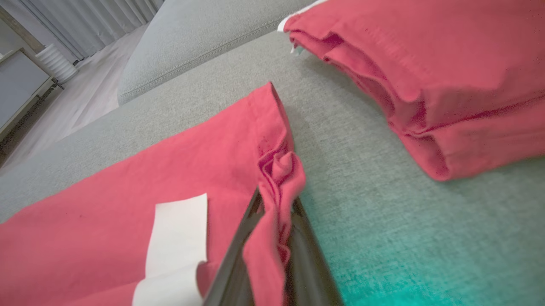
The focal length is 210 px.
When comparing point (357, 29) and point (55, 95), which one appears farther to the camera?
point (55, 95)

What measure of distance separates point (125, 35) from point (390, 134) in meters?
3.879

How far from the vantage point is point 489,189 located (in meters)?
0.080

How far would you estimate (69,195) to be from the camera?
0.469ft

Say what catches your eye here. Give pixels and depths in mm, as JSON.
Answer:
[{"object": "garment", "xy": [276, 191], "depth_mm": 85}]

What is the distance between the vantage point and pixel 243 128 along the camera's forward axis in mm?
117

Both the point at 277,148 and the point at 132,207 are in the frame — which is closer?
the point at 277,148

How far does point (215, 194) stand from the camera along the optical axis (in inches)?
4.19

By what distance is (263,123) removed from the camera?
10.8 cm

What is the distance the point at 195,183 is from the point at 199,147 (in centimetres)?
2.4

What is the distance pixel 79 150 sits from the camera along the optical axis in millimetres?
215

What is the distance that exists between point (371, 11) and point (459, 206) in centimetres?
10.2

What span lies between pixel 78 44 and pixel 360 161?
165.73 inches

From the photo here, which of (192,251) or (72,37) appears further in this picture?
(72,37)

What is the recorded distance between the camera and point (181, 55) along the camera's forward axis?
16.09 inches

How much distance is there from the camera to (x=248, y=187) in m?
0.102

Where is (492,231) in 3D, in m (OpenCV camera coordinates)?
(0.080, 0.022, 0.072)

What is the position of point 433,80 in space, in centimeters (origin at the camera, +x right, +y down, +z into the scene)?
(5.9, -3.3, 7.4)
